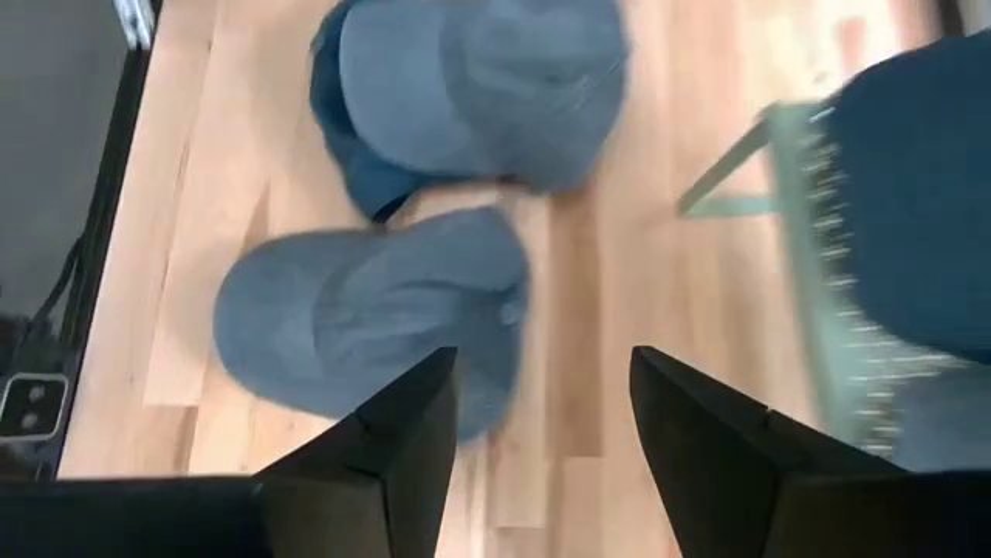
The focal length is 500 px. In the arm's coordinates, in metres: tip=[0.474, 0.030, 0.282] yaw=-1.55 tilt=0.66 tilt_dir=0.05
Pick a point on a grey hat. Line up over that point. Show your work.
Grey hat: at (346, 301)
Where the gripper would land: (527, 414)
Gap right in the image ≈ -0.126 m
Gap up in the image ≈ 0.073 m
Image right, in the arm's axes = (cos(yaw), sin(yaw)) = (cos(-1.55), sin(-1.55)) = (0.021, -1.000)
Image up, in the arm's axes = (-sin(yaw), cos(yaw)) = (1.000, 0.021)
Move = gap right × image right + gap up × image up = -0.126 × (0.021, -1.000) + 0.073 × (1.000, 0.021) = (0.070, 0.128) m
Target = tip + move = (0.474, 0.030) + (0.070, 0.128) = (0.544, 0.158) m
Length of the move = √(0.070² + 0.128²) = 0.146 m
Lined up to begin with (within 0.02 m)? 0.146 ≥ 0.02, so no
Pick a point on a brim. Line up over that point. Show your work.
Brim: at (411, 126)
Where the gripper would land: (527, 414)
Gap right in the image ≈ -0.090 m
Gap up in the image ≈ 0.213 m
Image right, in the arm's axes = (cos(yaw), sin(yaw)) = (cos(-1.55), sin(-1.55)) = (0.021, -1.000)
Image up, in the arm's axes = (-sin(yaw), cos(yaw)) = (1.000, 0.021)
Move = gap right × image right + gap up × image up = -0.090 × (0.021, -1.000) + 0.213 × (1.000, 0.021) = (0.211, 0.094) m
Target = tip + move = (0.474, 0.030) + (0.211, 0.094) = (0.685, 0.124) m
Length of the move = √(0.211² + 0.094²) = 0.231 m
Lined up to begin with (within 0.02 m)? 0.231 ≥ 0.02, so no
